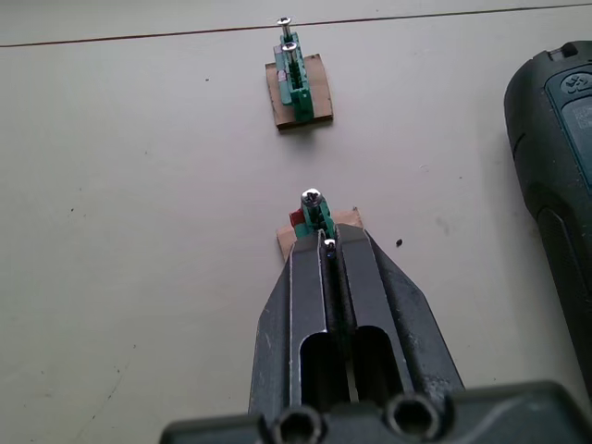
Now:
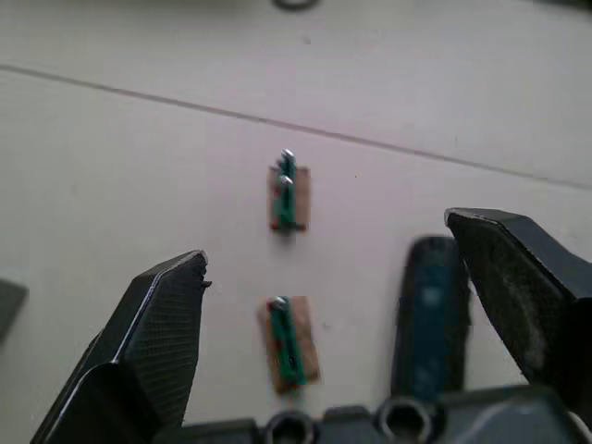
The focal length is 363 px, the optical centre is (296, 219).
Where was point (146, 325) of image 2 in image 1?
on the gripper
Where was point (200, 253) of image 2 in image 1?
on the gripper
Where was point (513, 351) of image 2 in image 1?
on the gripper
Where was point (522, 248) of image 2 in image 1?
on the gripper
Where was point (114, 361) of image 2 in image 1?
on the gripper
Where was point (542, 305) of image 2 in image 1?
on the gripper
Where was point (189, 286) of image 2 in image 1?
on the gripper
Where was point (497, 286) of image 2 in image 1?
on the gripper
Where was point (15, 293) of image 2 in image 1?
out of view
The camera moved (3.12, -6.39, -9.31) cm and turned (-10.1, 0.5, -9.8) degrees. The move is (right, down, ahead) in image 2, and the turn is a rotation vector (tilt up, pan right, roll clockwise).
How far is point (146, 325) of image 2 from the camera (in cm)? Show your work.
In image 1: it moves with the camera, so can't triangulate
Depth ~ 6.8 cm
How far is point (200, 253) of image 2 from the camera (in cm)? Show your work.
In image 1: it moves with the camera, so can't triangulate
Depth ~ 10.5 cm
